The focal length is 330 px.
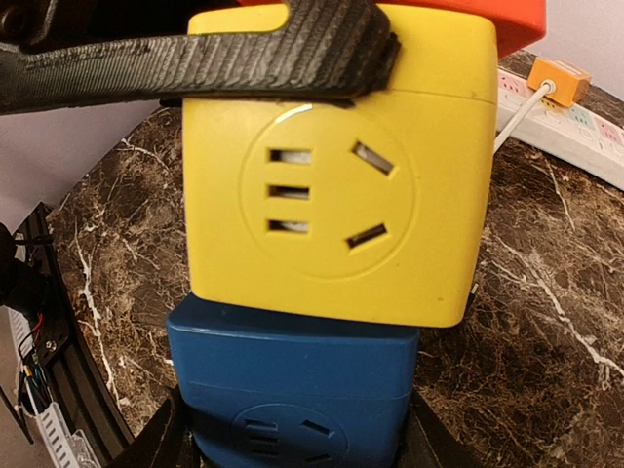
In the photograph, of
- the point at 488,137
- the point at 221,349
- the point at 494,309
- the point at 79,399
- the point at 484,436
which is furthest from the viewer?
the point at 79,399

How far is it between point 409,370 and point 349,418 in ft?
0.061

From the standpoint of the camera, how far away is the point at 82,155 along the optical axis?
483 millimetres

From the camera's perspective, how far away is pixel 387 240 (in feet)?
0.185

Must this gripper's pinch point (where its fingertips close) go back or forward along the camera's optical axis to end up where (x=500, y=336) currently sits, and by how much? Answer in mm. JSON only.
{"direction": "forward", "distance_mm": 131}

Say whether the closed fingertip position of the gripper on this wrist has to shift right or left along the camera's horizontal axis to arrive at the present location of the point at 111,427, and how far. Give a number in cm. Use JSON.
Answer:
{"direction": "left", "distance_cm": 4.2}

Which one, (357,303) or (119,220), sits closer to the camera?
(357,303)

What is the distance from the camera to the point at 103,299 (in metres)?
0.333

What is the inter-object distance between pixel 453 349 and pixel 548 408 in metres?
0.096

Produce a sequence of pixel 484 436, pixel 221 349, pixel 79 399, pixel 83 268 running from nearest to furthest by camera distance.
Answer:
1. pixel 221 349
2. pixel 484 436
3. pixel 79 399
4. pixel 83 268

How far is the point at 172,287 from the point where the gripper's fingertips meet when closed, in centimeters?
26.2

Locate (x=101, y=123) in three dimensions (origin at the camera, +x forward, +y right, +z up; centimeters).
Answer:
(47.8, -34.3, 19.0)

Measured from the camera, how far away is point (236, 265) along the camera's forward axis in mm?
64

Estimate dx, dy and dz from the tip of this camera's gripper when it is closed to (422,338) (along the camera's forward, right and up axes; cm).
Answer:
(15.4, 9.5, -3.1)

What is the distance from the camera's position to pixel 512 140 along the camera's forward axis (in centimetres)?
30.8

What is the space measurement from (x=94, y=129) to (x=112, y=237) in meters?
0.235

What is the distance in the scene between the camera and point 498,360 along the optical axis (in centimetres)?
21.6

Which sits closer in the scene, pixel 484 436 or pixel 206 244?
pixel 206 244

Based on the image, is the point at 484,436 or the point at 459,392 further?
the point at 484,436

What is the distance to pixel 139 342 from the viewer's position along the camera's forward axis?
0.971 feet

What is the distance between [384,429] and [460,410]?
0.080ft

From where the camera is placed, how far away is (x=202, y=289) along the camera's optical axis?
0.220 feet

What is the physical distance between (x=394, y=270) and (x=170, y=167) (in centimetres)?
41.5

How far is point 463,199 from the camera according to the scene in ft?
0.170

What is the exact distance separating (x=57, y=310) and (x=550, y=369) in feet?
1.704

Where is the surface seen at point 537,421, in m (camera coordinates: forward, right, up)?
(0.051, 0.050, -0.039)

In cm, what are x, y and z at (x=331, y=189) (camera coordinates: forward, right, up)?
(5.6, 0.5, 0.8)
